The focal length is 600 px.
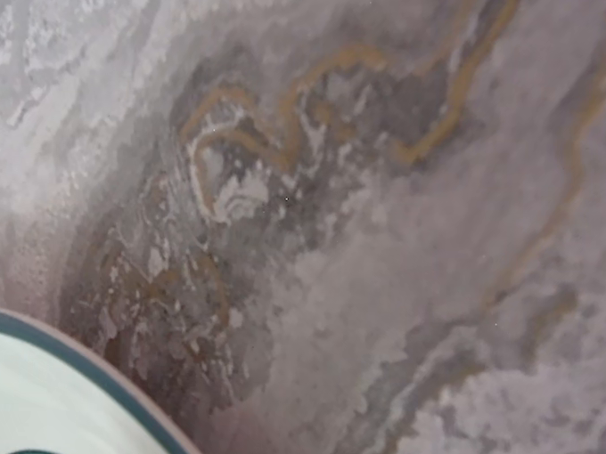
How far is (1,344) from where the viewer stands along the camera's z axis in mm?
114

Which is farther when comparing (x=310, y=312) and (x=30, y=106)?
(x=30, y=106)

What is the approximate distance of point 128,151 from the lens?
115 millimetres

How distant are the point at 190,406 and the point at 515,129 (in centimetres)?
7.2

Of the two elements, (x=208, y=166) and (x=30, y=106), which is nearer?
(x=208, y=166)

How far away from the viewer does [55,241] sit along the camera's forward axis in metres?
0.130

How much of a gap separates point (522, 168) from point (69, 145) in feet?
0.286

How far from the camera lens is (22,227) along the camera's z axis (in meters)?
0.136

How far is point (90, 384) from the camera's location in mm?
99

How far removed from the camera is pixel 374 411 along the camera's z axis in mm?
93

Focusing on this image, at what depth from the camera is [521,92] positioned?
8.1 centimetres

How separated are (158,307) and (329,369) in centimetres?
3.8

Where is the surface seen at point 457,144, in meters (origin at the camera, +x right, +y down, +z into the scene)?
(0.019, -0.009, 0.085)

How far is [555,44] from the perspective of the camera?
79 mm

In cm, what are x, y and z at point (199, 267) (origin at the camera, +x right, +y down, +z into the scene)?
(-1.9, 0.7, 10.9)

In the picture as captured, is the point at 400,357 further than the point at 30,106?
No

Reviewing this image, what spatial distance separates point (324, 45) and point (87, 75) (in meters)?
0.052

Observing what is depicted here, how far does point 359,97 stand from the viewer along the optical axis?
9.1 centimetres

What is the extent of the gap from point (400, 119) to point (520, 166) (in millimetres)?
17

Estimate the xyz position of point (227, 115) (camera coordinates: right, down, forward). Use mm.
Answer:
(-13, -17, 103)

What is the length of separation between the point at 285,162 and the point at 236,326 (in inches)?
1.11
